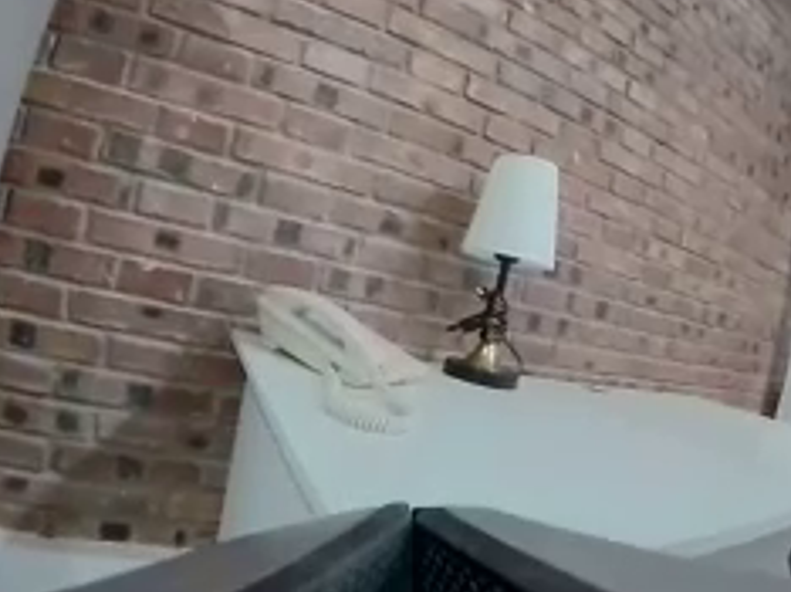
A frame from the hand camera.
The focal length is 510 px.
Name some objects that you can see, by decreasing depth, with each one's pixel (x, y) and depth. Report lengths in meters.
- table lamp: [515, 218]; 0.790 m
- white corded telephone: [366, 380]; 0.572 m

